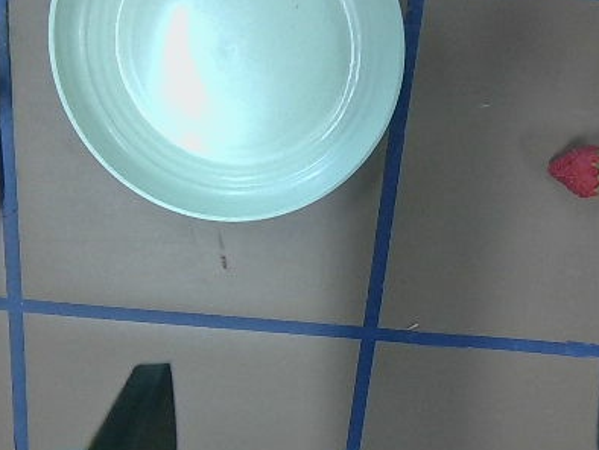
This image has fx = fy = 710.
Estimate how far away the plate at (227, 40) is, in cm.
39.1
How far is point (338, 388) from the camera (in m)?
0.503
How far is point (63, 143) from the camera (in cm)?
44.0
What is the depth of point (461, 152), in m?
0.445
